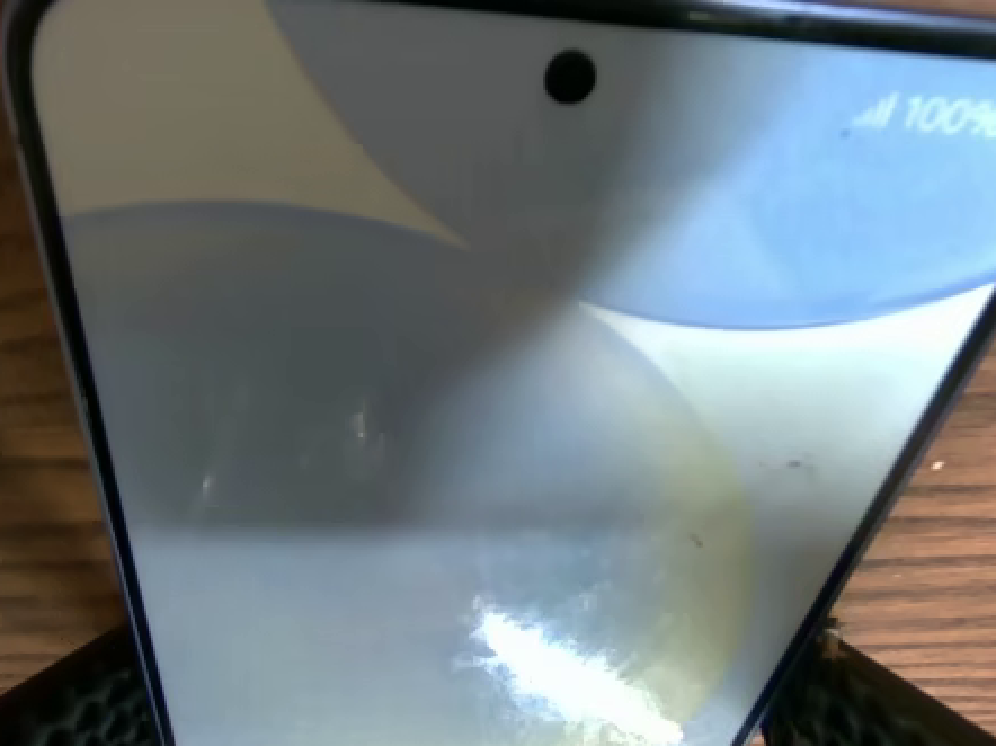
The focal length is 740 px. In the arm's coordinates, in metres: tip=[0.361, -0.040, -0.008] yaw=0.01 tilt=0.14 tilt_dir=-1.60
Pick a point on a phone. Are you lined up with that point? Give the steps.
Phone: pixel (537, 273)
Where the gripper would land: (429, 666)
Offset right in the image ≈ 0.008 m
Offset up in the image ≈ 0.058 m
Image right, in the arm's axes = (cos(yaw), sin(yaw)) = (cos(0.01), sin(0.01)) = (1.000, 0.010)
Image up, in the arm's axes = (-sin(yaw), cos(yaw)) = (-0.010, 1.000)
Move = offset right * image right + offset up * image up = 0.008 * (1.000, 0.010) + 0.058 * (-0.010, 1.000) = (0.007, 0.058) m
New position = tip + move = (0.361, -0.040) + (0.007, 0.058) = (0.368, 0.018) m
Length of the move = sqrt(0.007^2 + 0.058^2) = 0.058 m
Lined up (within 0.02 m)? 0.058 >= 0.02, so no
